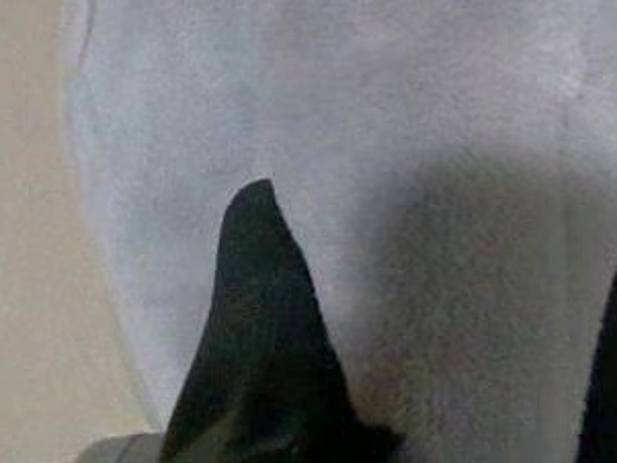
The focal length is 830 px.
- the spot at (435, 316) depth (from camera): 5.9 cm.
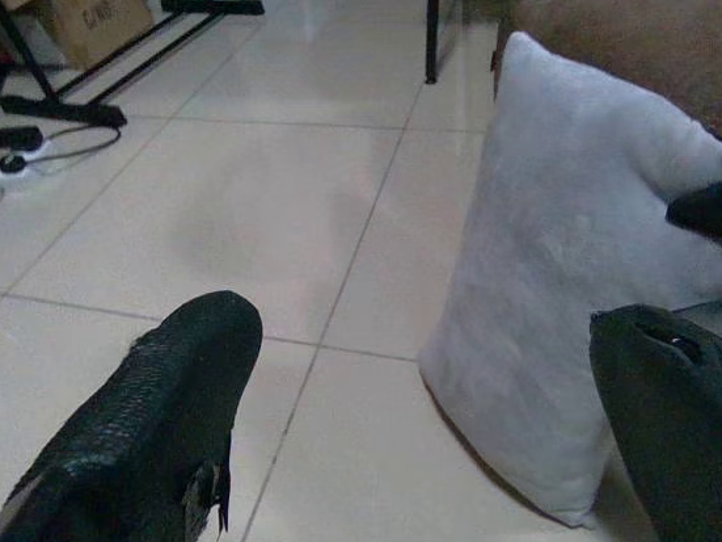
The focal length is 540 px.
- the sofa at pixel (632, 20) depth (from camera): 48.3 cm.
